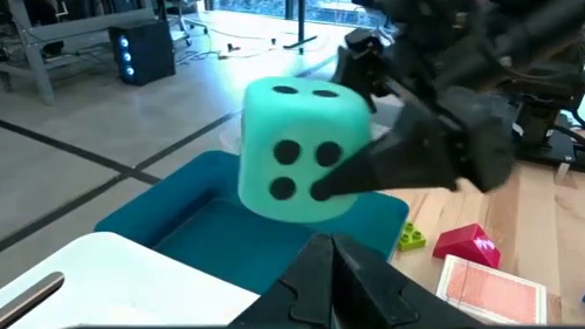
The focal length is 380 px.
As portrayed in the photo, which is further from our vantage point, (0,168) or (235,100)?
(235,100)

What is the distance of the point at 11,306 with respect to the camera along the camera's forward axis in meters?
0.267

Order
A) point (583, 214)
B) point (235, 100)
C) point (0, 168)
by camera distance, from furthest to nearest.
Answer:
1. point (235, 100)
2. point (0, 168)
3. point (583, 214)

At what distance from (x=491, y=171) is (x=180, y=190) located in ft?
1.113

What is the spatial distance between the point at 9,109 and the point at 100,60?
106.5cm

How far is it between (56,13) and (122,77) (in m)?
0.689

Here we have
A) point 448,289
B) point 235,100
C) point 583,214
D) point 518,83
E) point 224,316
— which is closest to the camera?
point 224,316

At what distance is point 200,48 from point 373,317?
4.788 m

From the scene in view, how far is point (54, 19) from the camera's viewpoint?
3.197 meters

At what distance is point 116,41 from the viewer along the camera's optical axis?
336.3cm

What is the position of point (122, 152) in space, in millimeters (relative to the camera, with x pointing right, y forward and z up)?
(-1061, 2379, 71)

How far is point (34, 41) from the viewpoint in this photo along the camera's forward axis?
2872 mm

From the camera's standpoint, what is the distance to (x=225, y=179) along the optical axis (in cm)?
48.5

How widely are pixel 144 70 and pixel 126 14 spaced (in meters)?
0.516

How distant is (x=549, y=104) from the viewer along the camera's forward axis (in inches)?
21.88

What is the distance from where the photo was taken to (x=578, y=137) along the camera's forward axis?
1.865 ft

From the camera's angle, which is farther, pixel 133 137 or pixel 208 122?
pixel 208 122

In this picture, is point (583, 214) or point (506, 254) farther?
point (583, 214)

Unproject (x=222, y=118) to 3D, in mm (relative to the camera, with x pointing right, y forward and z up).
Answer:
(-516, 2840, 335)

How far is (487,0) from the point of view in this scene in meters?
0.242

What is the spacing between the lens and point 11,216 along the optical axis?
1811 millimetres

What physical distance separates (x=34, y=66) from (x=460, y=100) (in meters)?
3.495

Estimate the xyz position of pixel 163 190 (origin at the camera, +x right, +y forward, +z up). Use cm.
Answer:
(-14.2, 41.6, -2.8)
